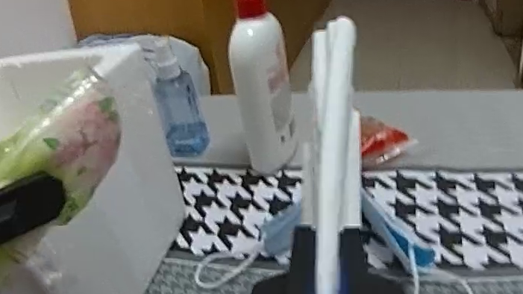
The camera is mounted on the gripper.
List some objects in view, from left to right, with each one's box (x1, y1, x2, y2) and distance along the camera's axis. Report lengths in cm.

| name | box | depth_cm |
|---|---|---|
| clear blue bottle | [151, 37, 210, 157] | 46.3 |
| blue face mask | [260, 200, 302, 260] | 32.1 |
| red plastic packet | [360, 116, 417, 168] | 41.8 |
| blue face mask | [361, 189, 436, 274] | 29.7 |

